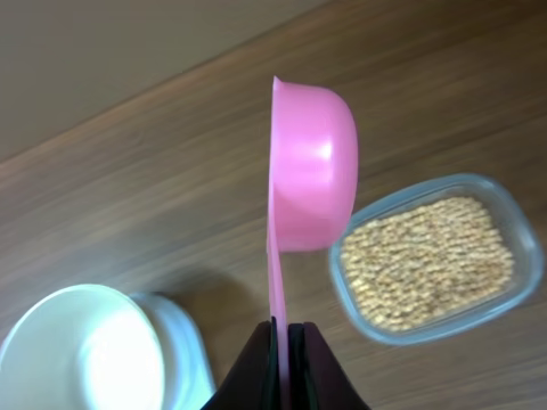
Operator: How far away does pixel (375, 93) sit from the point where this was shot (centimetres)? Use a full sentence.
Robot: In camera coordinates, pixel (375, 93) has a depth of 42.8 cm.
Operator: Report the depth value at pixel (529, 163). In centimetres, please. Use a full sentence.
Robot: The depth of pixel (529, 163) is 36.5 cm.
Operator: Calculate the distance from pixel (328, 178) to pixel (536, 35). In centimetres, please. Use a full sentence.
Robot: The 3D distance between pixel (328, 178) and pixel (536, 35) comes to 42.5 cm.
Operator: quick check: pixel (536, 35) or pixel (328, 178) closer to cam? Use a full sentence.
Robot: Between pixel (536, 35) and pixel (328, 178), the one closer to the camera is pixel (328, 178).
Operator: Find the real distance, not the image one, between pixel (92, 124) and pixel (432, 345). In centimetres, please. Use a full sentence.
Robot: The straight-line distance between pixel (92, 124) and pixel (432, 345) is 50.4 cm.
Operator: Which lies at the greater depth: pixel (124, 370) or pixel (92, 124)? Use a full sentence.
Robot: Of the two, pixel (124, 370) and pixel (92, 124), the farther is pixel (92, 124).
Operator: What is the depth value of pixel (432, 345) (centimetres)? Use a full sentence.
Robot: Seen from the camera, pixel (432, 345) lies at a depth of 34.6 cm.
